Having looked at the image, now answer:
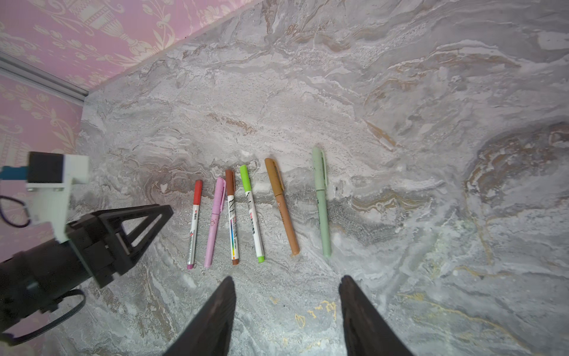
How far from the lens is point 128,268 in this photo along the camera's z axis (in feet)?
0.775

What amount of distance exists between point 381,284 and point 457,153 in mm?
165

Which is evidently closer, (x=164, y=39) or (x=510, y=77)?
(x=510, y=77)

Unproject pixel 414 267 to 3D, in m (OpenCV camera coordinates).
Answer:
(0.146, 0.097, 0.224)

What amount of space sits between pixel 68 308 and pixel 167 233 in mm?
340

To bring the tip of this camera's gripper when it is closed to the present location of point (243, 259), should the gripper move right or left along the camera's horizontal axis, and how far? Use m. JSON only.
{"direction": "left", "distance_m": 0.064}

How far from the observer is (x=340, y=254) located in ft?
0.837

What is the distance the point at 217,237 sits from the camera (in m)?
0.334

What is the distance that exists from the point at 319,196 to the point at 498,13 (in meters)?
0.292

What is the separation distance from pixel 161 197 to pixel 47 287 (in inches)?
8.38

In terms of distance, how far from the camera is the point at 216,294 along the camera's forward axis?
0.267ft

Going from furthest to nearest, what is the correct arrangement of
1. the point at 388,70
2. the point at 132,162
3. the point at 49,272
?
the point at 132,162, the point at 388,70, the point at 49,272

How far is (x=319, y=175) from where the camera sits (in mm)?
272

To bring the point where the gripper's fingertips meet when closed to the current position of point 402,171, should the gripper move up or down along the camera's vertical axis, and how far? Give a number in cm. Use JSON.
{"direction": "up", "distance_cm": 5.4}

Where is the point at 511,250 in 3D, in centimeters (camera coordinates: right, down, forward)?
(22.4, 7.0, 19.7)

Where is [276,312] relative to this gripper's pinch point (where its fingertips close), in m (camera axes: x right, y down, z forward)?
(-0.011, 0.125, 0.179)

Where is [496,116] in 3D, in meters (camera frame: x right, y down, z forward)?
(0.234, -0.060, 0.219)

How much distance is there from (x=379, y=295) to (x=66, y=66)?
0.891 meters

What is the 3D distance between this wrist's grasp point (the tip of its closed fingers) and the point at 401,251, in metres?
0.194

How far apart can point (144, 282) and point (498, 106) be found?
589mm

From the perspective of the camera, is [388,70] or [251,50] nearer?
[388,70]

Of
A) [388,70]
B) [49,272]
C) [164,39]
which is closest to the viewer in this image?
[49,272]

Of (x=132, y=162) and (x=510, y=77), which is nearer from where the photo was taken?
(x=510, y=77)

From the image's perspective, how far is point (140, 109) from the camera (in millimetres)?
487

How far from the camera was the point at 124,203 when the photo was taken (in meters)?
0.446

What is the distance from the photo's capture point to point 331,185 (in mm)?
275

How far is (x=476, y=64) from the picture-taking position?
23.5cm
